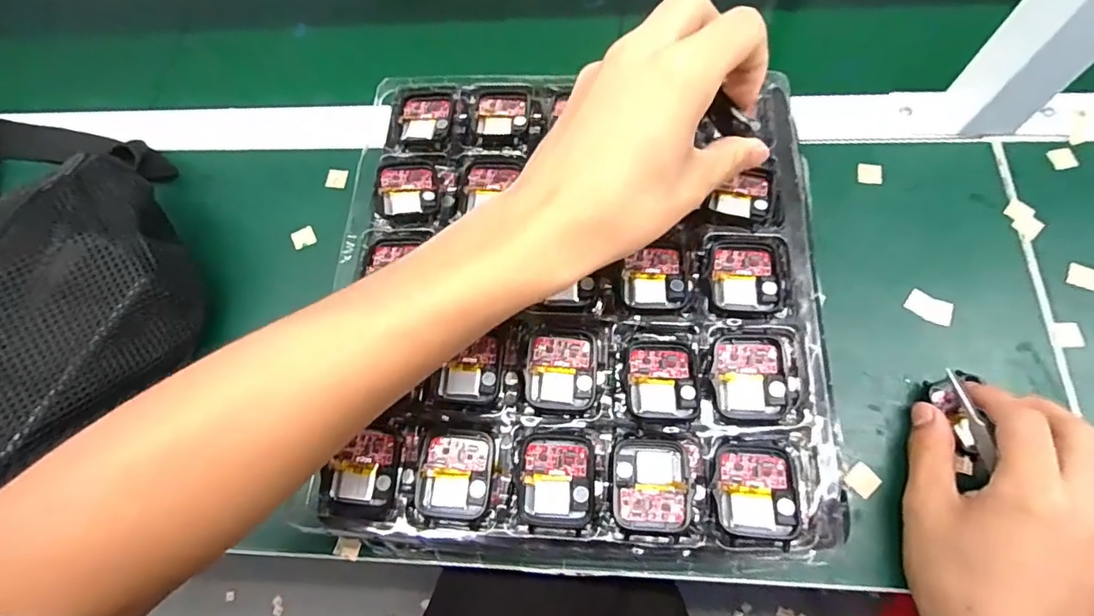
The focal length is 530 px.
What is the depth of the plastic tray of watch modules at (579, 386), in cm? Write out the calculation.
Opposite edges: (315, 500), (849, 500)
Actual span ≈ 30.4 cm
Apparent span = 849 - 315 = 534 px
Distance from the camera = focal length × actual span / apparent span = 530 × 30.4 / 534 = 30.2 cm
